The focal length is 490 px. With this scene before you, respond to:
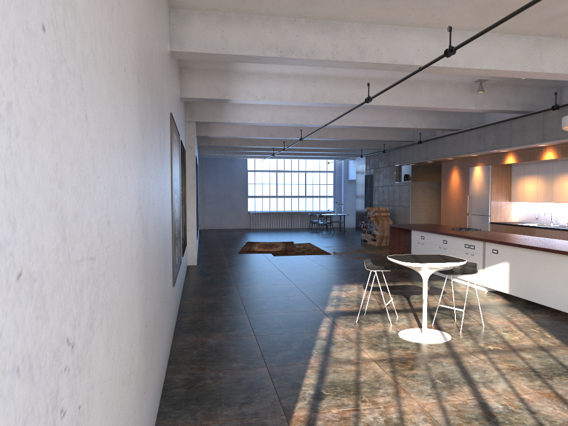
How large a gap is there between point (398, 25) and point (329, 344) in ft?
13.9

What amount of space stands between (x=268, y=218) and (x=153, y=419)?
2173cm

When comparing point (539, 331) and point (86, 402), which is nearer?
point (86, 402)

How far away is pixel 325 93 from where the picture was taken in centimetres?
939

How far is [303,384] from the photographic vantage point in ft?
14.6

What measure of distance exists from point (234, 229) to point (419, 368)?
65.6 ft

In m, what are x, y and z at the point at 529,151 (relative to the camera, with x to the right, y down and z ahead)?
(4.86, -1.56, 10.64)

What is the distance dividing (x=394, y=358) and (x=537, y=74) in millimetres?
4801

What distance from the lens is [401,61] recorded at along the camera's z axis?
6615 mm

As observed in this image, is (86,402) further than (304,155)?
No

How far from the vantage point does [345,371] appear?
4.75m

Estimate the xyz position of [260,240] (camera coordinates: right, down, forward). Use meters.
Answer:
(-1.68, 0.63, 18.59)

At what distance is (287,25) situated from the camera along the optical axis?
6.27 metres

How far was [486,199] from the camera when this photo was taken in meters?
12.2

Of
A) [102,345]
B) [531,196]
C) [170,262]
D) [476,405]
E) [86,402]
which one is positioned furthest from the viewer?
[531,196]

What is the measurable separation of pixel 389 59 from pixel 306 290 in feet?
13.8

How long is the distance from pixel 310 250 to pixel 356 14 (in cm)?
954

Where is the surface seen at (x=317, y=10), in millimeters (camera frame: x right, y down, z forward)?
(152, -2615, 6017)

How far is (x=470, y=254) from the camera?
9.08 metres

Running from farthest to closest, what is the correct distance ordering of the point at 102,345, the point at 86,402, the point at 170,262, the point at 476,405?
the point at 170,262
the point at 476,405
the point at 102,345
the point at 86,402

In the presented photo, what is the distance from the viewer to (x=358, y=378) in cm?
459

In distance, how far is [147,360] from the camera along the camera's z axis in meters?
3.22

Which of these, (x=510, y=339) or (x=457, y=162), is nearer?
(x=510, y=339)
